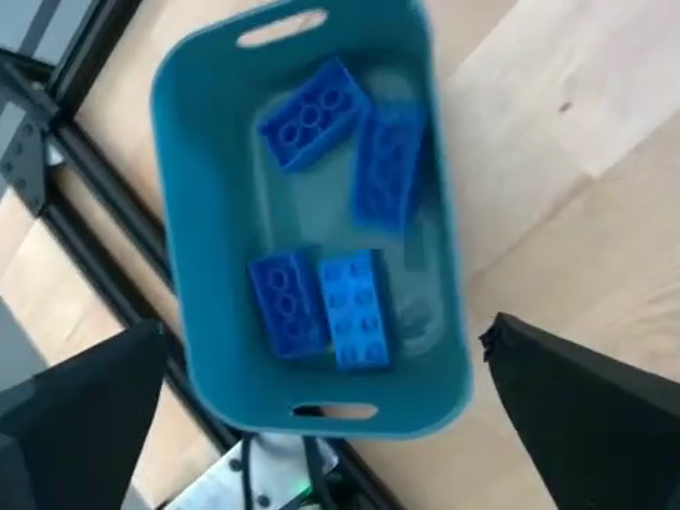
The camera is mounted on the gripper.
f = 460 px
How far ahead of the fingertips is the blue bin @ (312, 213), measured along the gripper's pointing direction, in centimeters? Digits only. 18.7
